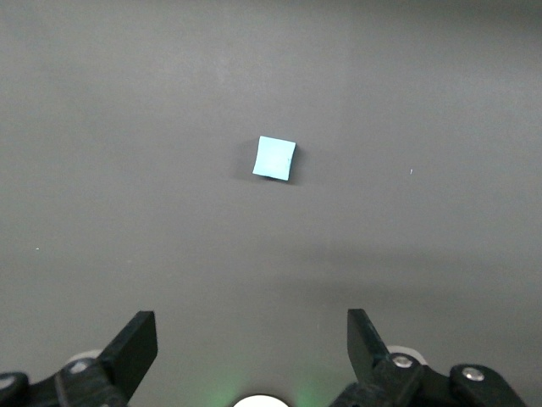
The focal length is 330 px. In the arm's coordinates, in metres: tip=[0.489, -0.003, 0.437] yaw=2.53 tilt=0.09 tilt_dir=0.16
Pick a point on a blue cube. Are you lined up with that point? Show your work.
Blue cube: at (274, 158)
Where the gripper would land: (283, 204)
Gap right in the picture ≈ -0.011 m
Gap up in the picture ≈ 0.084 m
Picture right, in the arm's axes = (cos(yaw), sin(yaw)) = (cos(2.53), sin(2.53)) = (-0.819, 0.574)
Picture up, in the arm's axes = (-sin(yaw), cos(yaw)) = (-0.574, -0.819)
Move = gap right × picture right + gap up × picture up = -0.011 × (-0.819, 0.574) + 0.084 × (-0.574, -0.819) = (-0.039, -0.075) m
Goal = tip + move = (0.489, -0.003) + (-0.039, -0.075) = (0.450, -0.078) m
Length of the move = √((-0.039)² + (-0.075)²) = 0.085 m
Lined up (within 0.02 m)? 0.085 ≥ 0.02, so no
